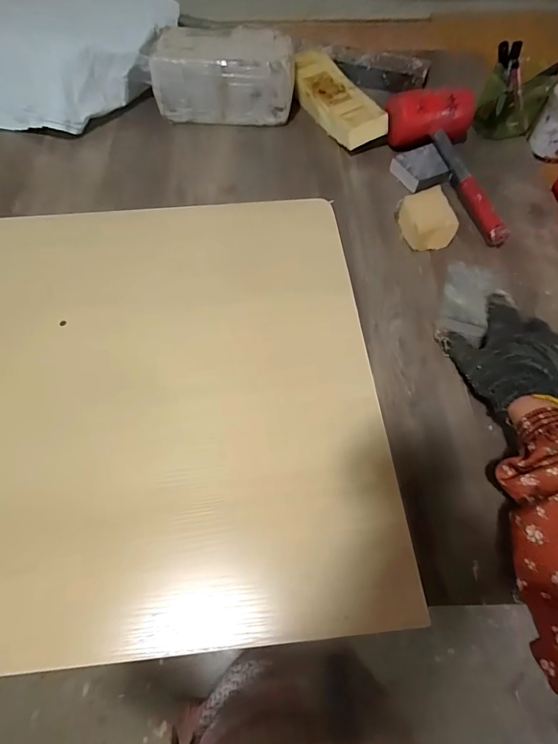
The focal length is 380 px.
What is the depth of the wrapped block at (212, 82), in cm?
65.3
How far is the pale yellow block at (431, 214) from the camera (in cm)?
54.1
